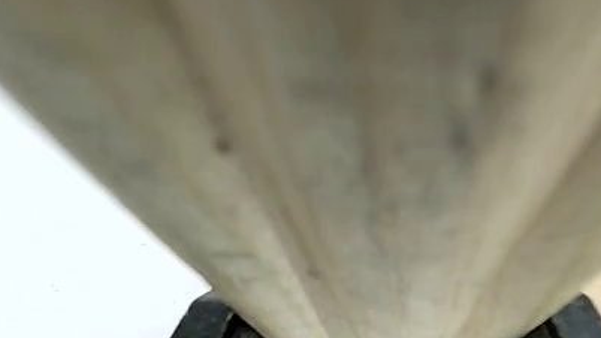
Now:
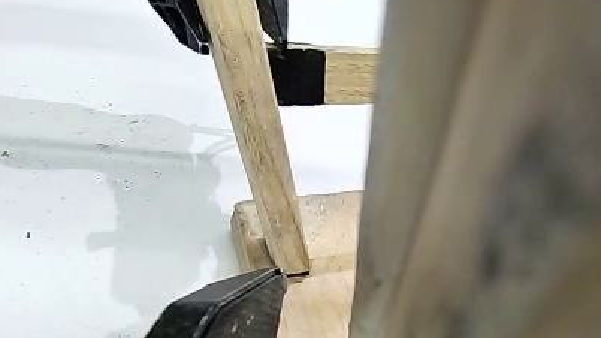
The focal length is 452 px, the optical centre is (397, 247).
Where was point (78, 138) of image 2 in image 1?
out of view
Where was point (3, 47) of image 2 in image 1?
out of view
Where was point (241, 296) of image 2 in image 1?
on the gripper
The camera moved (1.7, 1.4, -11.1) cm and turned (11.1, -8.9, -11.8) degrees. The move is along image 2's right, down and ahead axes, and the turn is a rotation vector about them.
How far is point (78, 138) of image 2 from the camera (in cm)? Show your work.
Same point in image 1: out of view, so can't triangulate
Estimated depth ~ 31.4 cm
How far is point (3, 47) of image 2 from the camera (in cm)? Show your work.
Same point in image 1: out of view, so can't triangulate
Estimated depth ~ 36.1 cm
